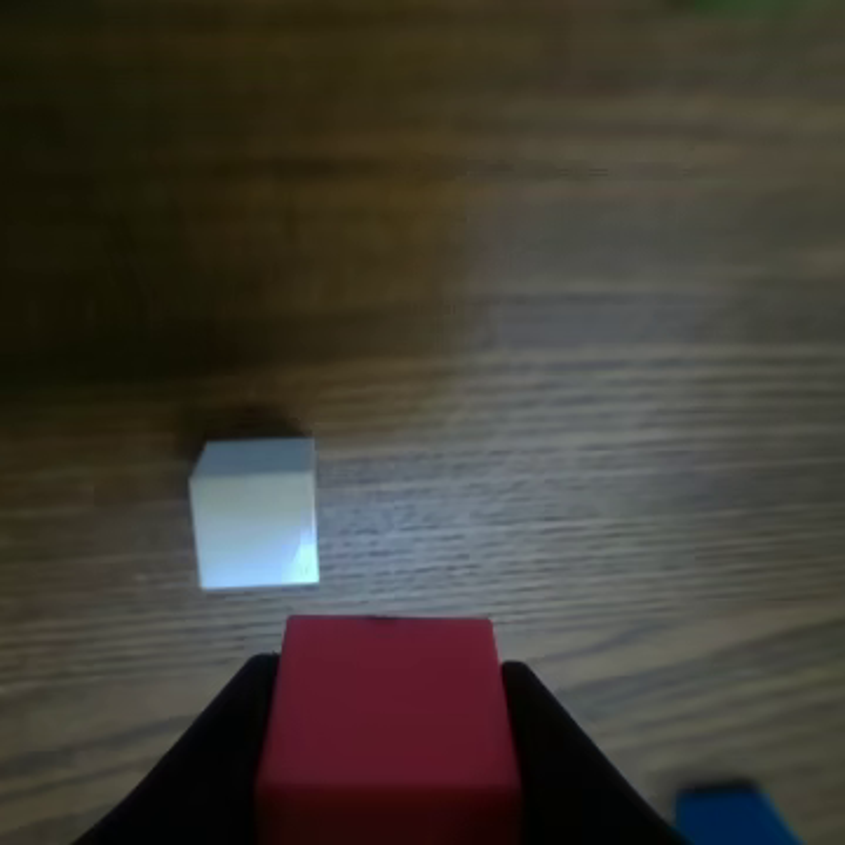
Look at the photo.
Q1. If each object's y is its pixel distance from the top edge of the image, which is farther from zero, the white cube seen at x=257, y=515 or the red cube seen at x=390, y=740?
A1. The red cube.

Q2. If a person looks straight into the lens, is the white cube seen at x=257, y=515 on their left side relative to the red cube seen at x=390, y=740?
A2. No.

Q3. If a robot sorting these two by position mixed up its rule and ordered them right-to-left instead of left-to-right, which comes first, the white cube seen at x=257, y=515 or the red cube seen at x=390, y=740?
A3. The red cube.

